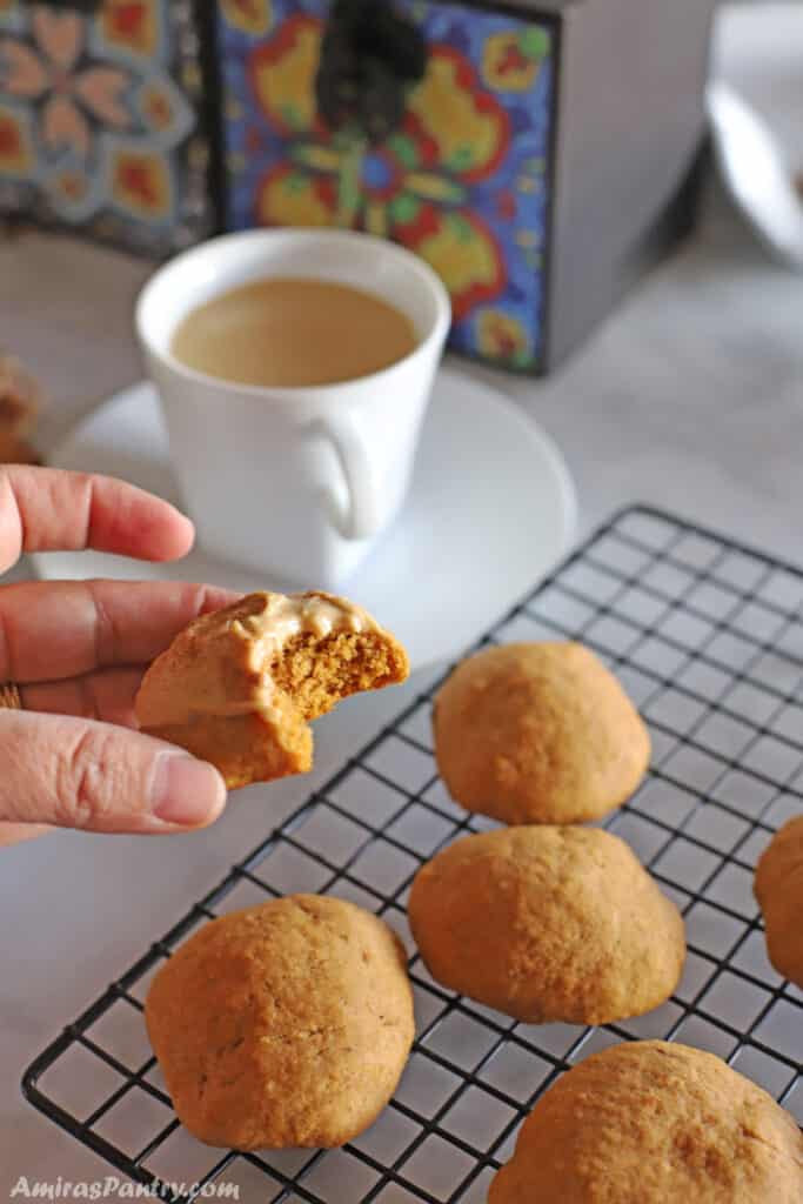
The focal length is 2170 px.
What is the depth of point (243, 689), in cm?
43.8
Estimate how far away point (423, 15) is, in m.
0.625
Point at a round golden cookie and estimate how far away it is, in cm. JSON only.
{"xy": [285, 1024], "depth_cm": 43.9}
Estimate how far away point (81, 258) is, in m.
0.749
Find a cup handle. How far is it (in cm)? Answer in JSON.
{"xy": [353, 477], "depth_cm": 55.2}
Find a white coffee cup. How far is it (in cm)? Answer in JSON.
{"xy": [293, 437], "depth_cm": 54.7}
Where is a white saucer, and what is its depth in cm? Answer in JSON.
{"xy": [421, 555], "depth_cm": 58.2}
